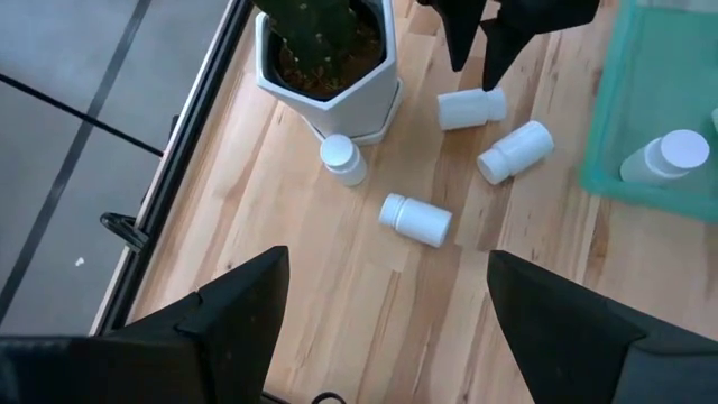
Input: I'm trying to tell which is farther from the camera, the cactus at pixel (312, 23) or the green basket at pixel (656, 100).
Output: the green basket
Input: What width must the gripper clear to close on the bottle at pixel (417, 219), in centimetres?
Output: 3.8 cm
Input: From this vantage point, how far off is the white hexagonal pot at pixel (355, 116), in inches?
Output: 14.2 in
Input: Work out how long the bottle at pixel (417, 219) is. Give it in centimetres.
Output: 7.1 cm
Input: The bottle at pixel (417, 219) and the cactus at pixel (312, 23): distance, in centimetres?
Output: 20.7 cm
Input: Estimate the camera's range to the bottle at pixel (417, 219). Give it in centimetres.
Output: 37.7 cm
